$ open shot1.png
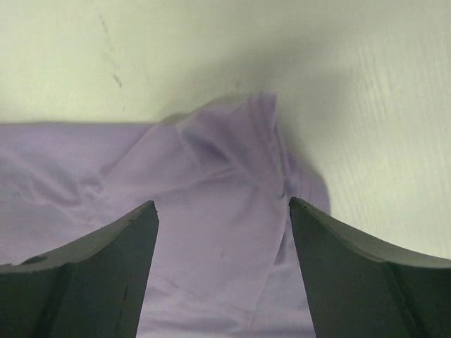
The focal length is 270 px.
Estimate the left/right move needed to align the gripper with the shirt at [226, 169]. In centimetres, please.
Right 0.2 cm.
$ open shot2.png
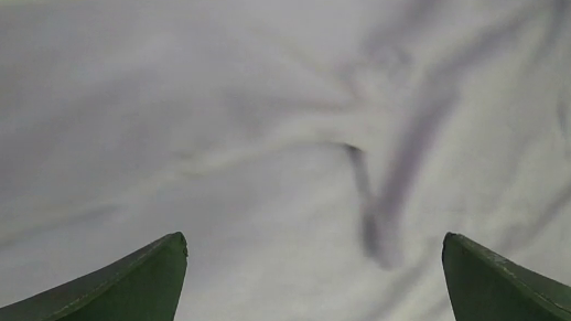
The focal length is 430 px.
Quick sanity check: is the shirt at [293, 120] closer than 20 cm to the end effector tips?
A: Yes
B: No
A
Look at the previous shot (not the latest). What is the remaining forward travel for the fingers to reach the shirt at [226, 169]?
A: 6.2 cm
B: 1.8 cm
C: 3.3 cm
A
